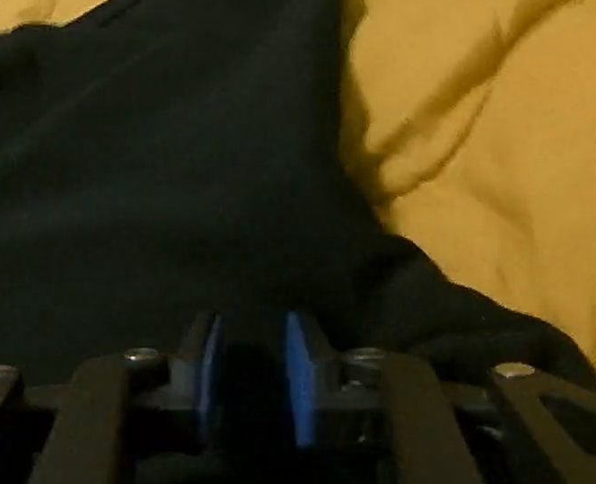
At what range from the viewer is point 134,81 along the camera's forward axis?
0.793ft

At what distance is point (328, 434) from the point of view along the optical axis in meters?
0.10

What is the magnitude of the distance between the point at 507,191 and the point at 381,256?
34 mm

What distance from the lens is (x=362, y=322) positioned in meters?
0.13

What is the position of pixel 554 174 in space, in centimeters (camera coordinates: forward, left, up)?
(14.0, -5.6, 1.4)

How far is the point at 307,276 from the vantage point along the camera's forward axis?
13.8 cm

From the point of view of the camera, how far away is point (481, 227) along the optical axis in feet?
0.48

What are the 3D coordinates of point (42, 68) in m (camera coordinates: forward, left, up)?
(0.313, 0.128, 0.086)

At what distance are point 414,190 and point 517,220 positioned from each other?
3.0 centimetres

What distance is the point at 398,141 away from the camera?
0.569 ft

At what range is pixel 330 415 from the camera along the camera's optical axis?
0.09 meters

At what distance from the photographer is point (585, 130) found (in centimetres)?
14.0

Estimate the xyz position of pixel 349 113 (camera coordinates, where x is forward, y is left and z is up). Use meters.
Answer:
(0.187, -0.015, 0.036)

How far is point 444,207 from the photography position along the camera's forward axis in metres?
0.16
